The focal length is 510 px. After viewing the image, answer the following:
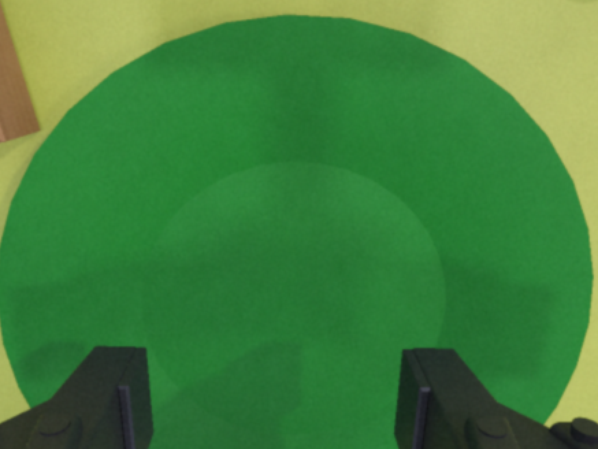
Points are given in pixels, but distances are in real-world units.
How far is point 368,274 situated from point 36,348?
93mm

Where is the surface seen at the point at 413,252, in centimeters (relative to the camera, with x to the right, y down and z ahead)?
(3.2, 0.8, 14.1)

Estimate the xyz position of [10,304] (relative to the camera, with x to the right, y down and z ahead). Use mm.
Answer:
(-74, 21, 127)

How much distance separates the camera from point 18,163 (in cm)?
13.2

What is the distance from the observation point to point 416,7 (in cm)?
12.5

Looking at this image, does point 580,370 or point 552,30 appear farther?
point 580,370

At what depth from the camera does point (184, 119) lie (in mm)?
119

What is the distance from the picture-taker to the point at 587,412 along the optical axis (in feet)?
0.542

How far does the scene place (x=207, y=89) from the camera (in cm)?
11.6

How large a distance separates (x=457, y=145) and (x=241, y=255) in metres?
0.062

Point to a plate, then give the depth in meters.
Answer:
(294, 252), 0.139 meters

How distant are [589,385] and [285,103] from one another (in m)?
0.131

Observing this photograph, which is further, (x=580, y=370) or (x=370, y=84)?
(x=580, y=370)

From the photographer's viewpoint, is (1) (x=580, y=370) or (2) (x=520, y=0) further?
(1) (x=580, y=370)

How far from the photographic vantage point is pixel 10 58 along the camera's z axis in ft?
0.391

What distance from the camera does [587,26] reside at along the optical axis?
0.422 feet

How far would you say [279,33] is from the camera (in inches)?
4.34
